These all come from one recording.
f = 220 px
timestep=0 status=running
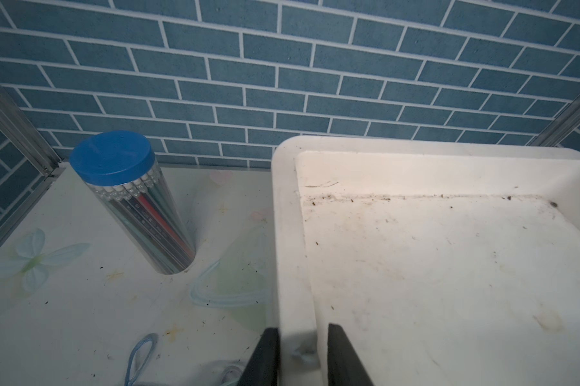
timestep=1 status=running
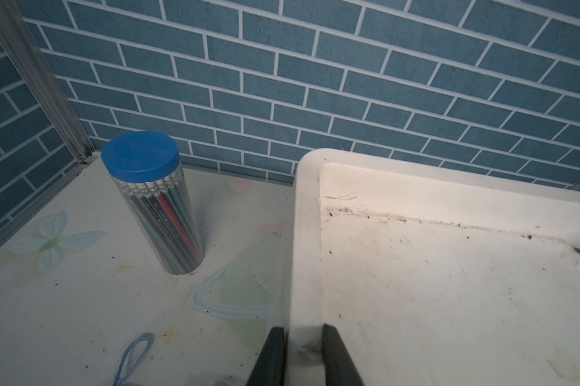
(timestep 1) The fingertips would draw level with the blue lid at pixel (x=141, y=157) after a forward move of 156 millimeters.
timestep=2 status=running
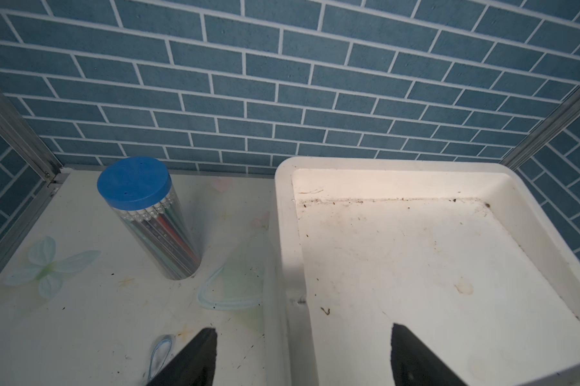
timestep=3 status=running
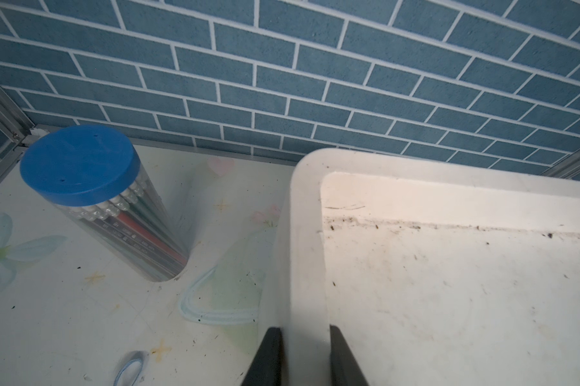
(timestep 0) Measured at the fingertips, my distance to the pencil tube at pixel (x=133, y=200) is 235 millimeters.
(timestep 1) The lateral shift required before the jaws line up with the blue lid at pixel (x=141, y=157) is 163 millimeters to the left.
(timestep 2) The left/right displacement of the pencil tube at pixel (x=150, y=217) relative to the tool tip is 178 millimeters to the left.
